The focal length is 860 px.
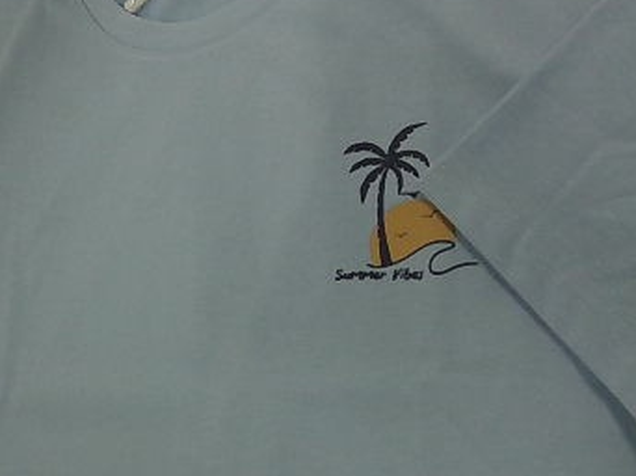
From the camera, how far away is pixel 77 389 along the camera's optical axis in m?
0.424

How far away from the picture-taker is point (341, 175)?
388 millimetres

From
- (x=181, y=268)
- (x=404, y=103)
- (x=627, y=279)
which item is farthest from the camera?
(x=181, y=268)

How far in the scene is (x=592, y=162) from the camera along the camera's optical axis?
339mm

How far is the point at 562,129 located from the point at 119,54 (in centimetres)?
24.7

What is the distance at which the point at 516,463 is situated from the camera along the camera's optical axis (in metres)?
0.325

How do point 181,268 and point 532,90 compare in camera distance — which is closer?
point 532,90

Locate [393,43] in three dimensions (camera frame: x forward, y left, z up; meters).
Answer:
(0.394, -0.034, 0.089)

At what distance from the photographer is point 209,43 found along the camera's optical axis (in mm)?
442

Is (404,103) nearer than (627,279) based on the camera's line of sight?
No

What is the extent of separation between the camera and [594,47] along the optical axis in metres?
0.350

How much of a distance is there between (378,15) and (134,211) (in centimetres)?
15.6

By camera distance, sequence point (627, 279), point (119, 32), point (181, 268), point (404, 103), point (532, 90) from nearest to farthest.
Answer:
1. point (627, 279)
2. point (532, 90)
3. point (404, 103)
4. point (181, 268)
5. point (119, 32)

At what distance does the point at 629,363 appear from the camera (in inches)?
12.27

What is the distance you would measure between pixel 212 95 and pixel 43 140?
0.114 m

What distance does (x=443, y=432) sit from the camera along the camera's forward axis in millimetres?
340

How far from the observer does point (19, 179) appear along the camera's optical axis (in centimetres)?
48.0

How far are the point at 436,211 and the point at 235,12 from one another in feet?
0.522

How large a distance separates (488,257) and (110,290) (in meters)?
0.192

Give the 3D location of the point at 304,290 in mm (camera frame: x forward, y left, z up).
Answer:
(382, 6, -23)

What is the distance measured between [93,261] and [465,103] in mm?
204

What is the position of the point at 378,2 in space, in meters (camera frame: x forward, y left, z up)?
(0.403, -0.028, 0.110)
